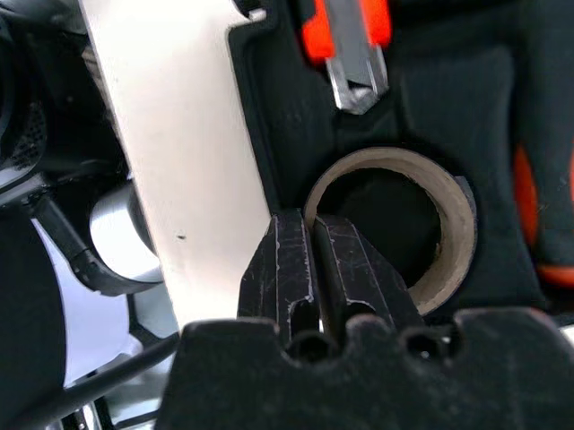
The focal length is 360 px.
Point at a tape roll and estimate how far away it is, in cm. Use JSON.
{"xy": [120, 237], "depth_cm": 25.6}
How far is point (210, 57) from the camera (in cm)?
12.6
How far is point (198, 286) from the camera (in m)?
0.129
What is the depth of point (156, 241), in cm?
13.3
